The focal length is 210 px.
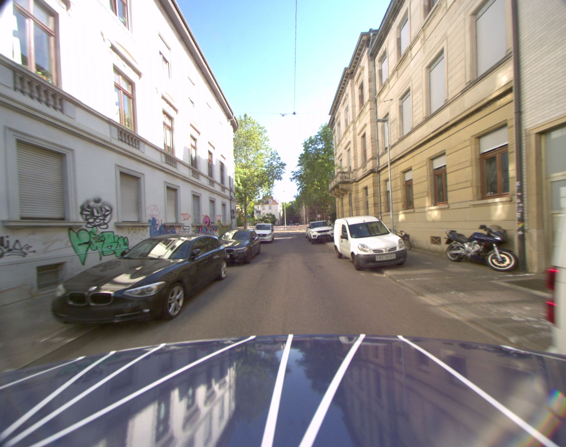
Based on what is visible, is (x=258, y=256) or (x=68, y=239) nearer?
(x=68, y=239)

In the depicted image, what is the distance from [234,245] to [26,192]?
19.1 feet

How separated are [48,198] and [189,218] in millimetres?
7006

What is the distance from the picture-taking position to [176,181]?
11544 millimetres

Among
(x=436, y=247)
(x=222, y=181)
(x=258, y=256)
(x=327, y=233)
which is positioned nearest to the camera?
(x=436, y=247)

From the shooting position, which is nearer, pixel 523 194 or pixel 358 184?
pixel 523 194

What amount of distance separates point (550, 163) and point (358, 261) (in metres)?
4.93

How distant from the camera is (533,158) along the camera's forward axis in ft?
15.4

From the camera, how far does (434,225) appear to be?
8580 mm

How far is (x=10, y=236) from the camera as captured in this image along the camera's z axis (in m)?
4.73

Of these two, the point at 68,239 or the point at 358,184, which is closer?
the point at 68,239

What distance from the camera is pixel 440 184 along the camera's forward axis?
8.83 m

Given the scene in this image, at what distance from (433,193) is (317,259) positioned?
5752mm

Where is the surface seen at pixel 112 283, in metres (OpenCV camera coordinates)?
(-2.80, 0.98, 3.59)

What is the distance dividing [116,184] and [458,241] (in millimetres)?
11586

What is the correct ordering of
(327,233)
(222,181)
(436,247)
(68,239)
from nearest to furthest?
1. (68,239)
2. (436,247)
3. (327,233)
4. (222,181)

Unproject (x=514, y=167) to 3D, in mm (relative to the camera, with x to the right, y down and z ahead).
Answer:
(5996, -1444, 5297)

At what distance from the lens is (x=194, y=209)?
13804 mm

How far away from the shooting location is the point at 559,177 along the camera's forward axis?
14.6 ft

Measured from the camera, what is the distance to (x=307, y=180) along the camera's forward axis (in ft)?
111

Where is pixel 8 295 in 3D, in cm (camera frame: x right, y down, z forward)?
(-574, 151, 466)

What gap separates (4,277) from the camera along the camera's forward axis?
463 cm

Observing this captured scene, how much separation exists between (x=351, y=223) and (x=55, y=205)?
8.87m
